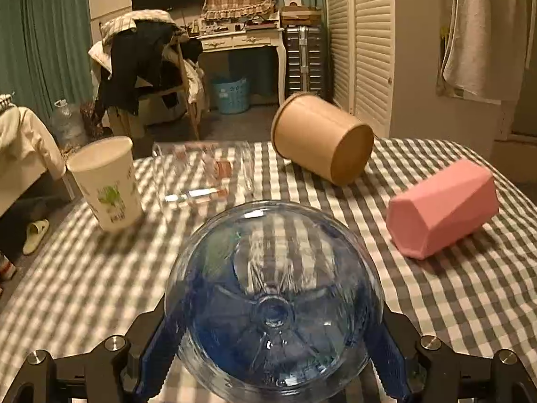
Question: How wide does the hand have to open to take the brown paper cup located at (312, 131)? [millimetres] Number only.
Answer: 73

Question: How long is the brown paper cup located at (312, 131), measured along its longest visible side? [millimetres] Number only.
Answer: 113

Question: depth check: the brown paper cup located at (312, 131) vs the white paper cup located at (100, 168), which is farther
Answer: brown paper cup

